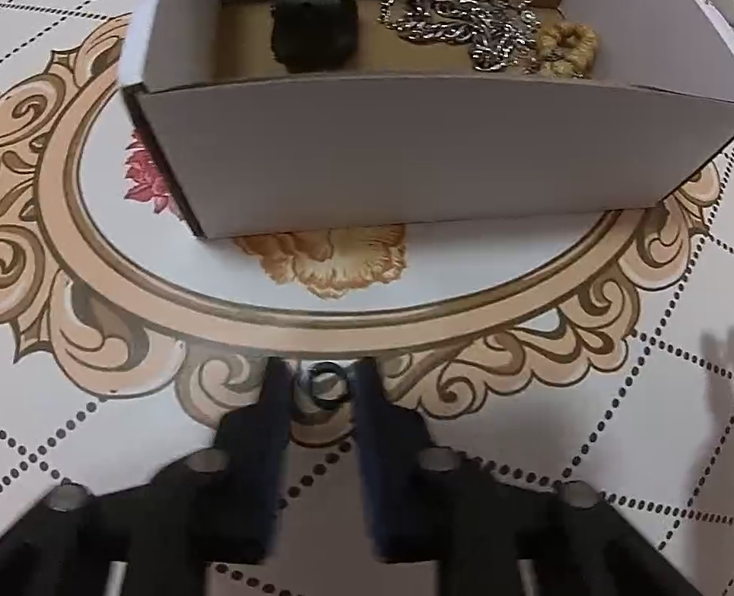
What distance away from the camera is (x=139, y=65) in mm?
73

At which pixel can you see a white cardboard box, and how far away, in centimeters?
[436,160], 11.3 centimeters

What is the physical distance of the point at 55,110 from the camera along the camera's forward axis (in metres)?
0.15

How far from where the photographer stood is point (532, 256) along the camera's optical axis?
15.2cm

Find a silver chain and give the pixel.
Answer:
[468, 26]

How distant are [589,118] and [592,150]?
1.8cm

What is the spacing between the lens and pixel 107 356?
127 millimetres

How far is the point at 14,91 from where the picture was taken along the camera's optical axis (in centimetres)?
14.9

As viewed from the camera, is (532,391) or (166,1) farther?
(532,391)

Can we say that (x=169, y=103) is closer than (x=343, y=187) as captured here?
Yes

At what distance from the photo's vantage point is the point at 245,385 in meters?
0.13

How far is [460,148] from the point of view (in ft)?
0.36

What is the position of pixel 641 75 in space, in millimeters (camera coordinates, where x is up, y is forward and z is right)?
(86, 152, 116)

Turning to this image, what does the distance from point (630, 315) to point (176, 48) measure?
16.8 cm

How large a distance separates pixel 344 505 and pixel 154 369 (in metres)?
0.07

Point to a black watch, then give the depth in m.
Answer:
(316, 15), 0.115 m

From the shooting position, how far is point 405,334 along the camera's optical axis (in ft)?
0.46

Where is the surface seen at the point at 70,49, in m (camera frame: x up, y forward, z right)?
(0.110, 0.158, -0.133)

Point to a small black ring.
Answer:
[326,386]

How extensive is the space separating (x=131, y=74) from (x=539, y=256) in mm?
134

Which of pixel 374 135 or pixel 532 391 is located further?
pixel 532 391
